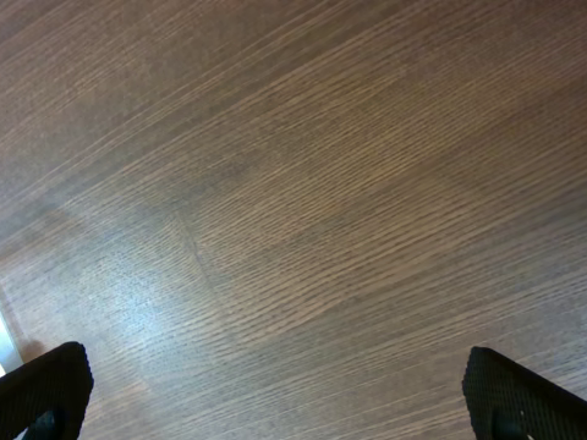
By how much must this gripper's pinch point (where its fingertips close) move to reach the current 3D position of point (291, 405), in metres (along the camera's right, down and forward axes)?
(0.003, 0.083, 0.156)

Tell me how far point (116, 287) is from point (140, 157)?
92 mm

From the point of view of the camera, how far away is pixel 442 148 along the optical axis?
229mm

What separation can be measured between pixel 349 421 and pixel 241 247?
0.126 m

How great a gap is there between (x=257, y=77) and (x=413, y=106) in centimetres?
9.6

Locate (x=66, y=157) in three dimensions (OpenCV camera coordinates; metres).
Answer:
(-0.162, -0.045, 0.274)

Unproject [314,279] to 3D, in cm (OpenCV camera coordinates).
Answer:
(1.3, 3.6, 24.5)

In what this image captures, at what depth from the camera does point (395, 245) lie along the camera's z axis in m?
0.236

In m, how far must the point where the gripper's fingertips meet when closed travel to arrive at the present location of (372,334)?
0.158

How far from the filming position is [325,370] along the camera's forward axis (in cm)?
24.6

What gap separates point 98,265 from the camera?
0.272 meters

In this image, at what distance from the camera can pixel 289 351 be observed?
0.250 metres

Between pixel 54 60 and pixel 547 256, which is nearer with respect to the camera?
pixel 547 256

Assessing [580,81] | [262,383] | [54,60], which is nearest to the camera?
[580,81]

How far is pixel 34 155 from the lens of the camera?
0.916ft

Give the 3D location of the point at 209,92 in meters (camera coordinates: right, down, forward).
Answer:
(-0.054, -0.082, 0.253)

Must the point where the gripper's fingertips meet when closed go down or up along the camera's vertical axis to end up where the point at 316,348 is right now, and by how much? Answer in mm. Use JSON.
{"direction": "down", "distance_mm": 45}

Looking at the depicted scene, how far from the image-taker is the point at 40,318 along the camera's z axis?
283mm

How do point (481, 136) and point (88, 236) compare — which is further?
point (88, 236)

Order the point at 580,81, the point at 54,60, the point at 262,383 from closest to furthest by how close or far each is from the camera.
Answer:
the point at 580,81
the point at 262,383
the point at 54,60

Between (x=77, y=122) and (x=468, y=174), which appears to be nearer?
(x=468, y=174)

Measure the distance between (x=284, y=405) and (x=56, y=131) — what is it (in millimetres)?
245

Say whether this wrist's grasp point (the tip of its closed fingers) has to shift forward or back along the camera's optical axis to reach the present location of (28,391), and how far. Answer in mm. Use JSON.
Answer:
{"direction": "back", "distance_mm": 25}

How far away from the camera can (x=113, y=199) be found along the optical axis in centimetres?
26.9

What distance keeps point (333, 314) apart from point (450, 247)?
0.259 feet

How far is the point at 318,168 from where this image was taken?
242 mm

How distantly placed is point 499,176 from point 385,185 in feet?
0.202
